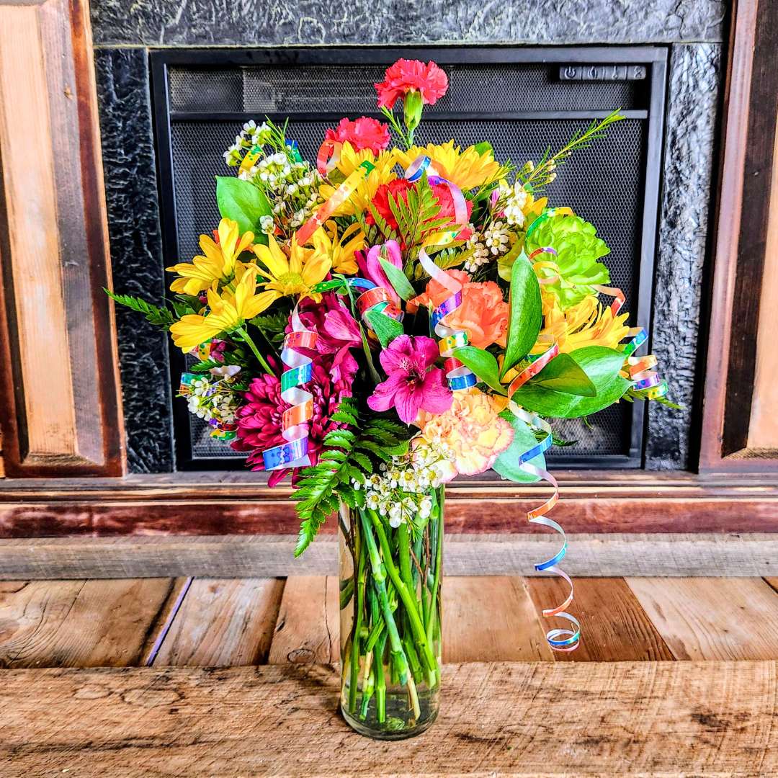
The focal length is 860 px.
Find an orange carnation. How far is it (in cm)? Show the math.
Location: (472, 309)
Edge pixels: (427, 286), (507, 328)
Apparent size = √((507 - 427)² + (328 - 286)²) = 90 px
Actual size ≈ 6.5 cm
Depth = focal length · actual size / apparent size = 860 · 6.5 / 90 = 62.1 cm
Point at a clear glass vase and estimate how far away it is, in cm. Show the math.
Location: (390, 619)
Edge pixels: (387, 738), (395, 519)
Apparent size = √((395 - 387)² + (738 - 519)²) = 219 px
Actual size ≈ 18.6 cm
Depth = focal length · actual size / apparent size = 860 · 18.6 / 219 = 73.0 cm
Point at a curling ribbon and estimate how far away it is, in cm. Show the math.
Location: (541, 511)
Edge pixels: (529, 359), (564, 649)
Apparent size = √((564 - 529)² + (649 - 359)²) = 292 px
Actual size ≈ 22.9 cm
Depth = focal length · actual size / apparent size = 860 · 22.9 / 292 = 67.4 cm
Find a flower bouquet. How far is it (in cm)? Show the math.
Location: (397, 353)
Edge pixels: (387, 73), (410, 731)
Apparent size = √((410 - 387)² + (731 - 73)²) = 658 px
Actual size ≈ 49.3 cm
Depth = focal length · actual size / apparent size = 860 · 49.3 / 658 = 64.4 cm
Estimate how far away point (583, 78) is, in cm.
104.1
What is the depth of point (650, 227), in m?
1.07
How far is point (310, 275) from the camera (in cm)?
62.3
